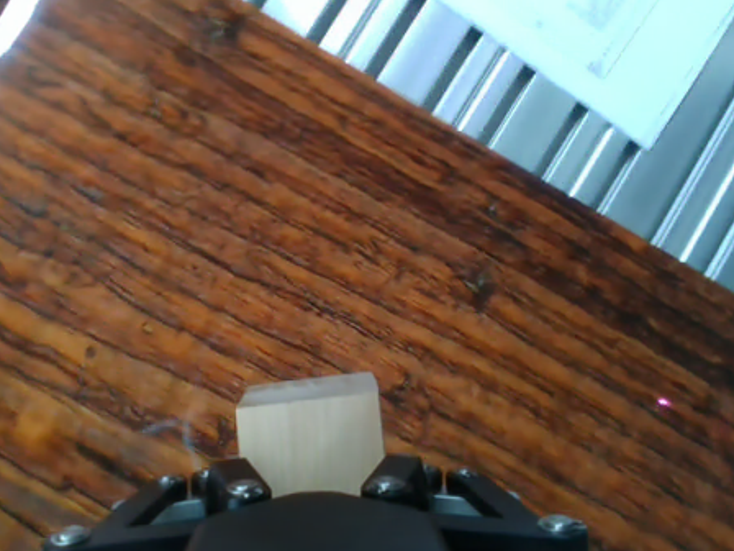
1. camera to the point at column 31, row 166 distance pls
about 410 mm
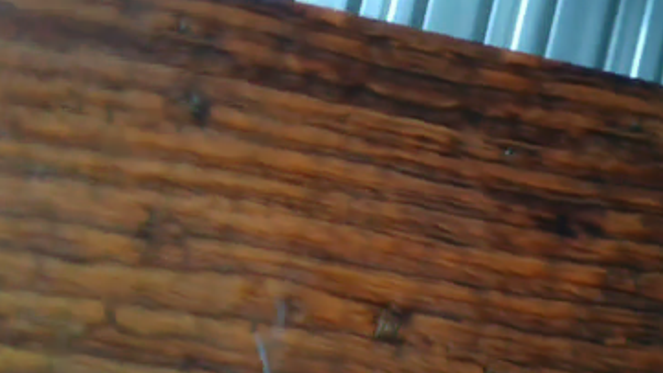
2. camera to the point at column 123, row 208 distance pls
about 509 mm
